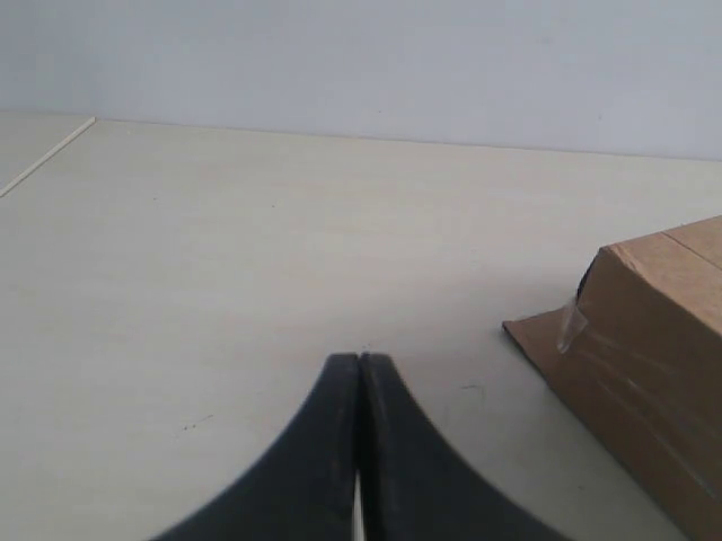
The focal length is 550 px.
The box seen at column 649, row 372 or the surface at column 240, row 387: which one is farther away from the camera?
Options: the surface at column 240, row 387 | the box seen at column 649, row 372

the surface at column 240, row 387

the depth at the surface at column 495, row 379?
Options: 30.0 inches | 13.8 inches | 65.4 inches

13.8 inches

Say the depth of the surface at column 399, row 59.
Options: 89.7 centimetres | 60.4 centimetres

60.4 centimetres

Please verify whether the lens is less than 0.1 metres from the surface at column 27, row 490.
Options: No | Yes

No

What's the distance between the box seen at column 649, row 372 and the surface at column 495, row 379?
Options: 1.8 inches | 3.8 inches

3.8 inches

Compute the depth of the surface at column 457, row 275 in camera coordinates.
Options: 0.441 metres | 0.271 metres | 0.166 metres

0.441 metres

